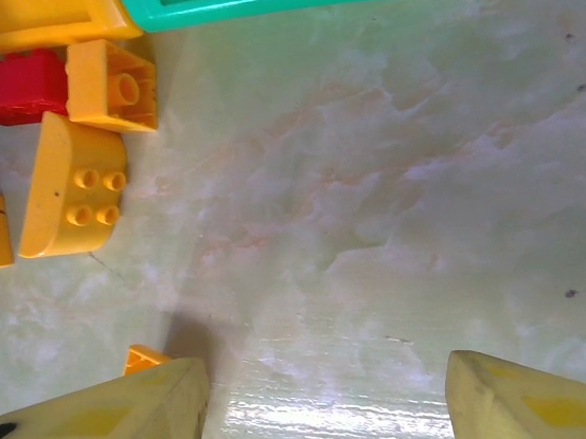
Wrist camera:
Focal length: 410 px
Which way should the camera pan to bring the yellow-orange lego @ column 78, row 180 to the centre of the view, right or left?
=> Left
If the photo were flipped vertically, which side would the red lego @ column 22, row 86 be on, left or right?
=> Left
